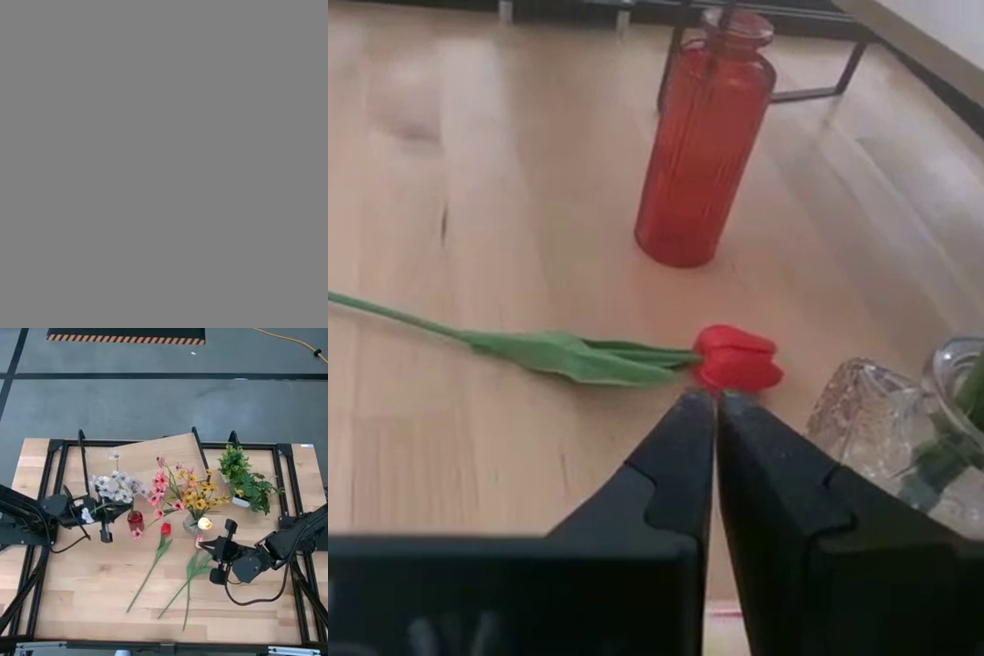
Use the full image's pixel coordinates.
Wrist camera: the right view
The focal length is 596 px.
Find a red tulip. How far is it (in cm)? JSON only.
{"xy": [729, 356], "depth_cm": 27.9}
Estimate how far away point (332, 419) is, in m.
0.24
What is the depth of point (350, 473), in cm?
23.2
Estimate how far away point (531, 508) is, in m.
0.24
